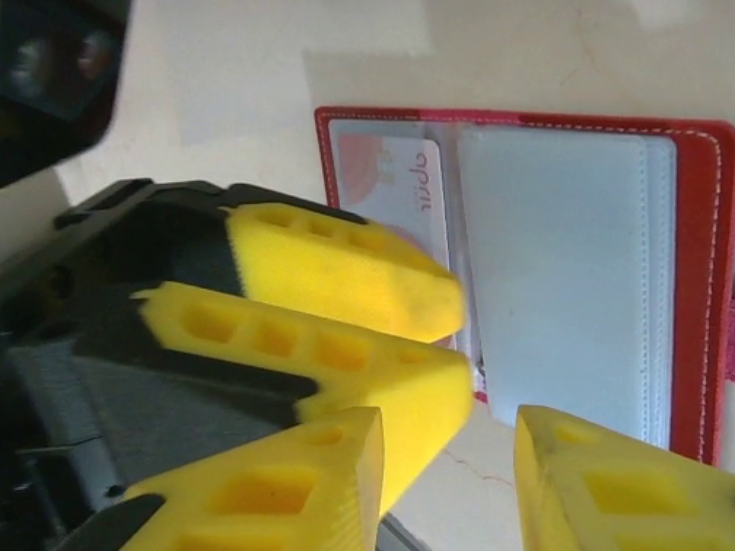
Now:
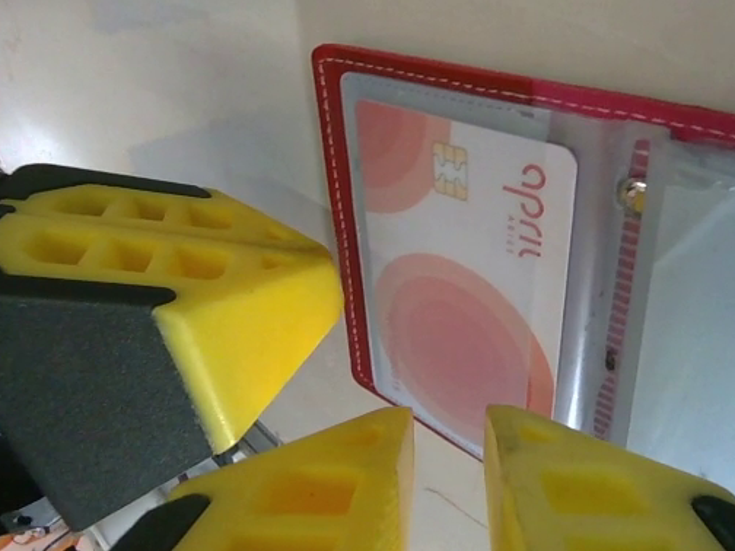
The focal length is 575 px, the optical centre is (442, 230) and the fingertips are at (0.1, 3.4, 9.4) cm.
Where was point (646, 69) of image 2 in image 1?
[464, 95]
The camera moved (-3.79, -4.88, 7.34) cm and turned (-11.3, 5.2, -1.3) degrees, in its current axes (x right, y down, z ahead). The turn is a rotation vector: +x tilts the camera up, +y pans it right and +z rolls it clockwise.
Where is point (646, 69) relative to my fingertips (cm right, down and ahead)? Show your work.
In image 1: (464, 95)
Lens distortion: small
With the camera's turn undone = (464, 95) rotated by (11.3, -5.2, 1.3) degrees = (416, -32)
Parallax in x = 416 − 646 = -230 px
Pixels from centre = 416 − 442 = -26 px
Depth = (focal length × move right − pixels from centre × move ahead) / parallax = (575 × (-3.79) − (-26) × 7.34) / (-230) = (-2179.25 − (-190.84)) / (-230) = -1988.41 / (-230) = 8.6 cm
Right of the camera = (x − centre x) × depth / focal length = (646 − 442) × 8.6 / 575 = 3.1 cm
Down from the camera = (y − centre y) × depth / focal length = (69 − 230) × 8.6 / 575 = -2.4 cm
Offset = (right, down, depth) − fingertips = (3.1, -2.4, 8.6) − (0.1, 3.4, 9.4) = (3.0, -5.8, -0.8) cm
If I closed now, would that point be between the fingertips? no
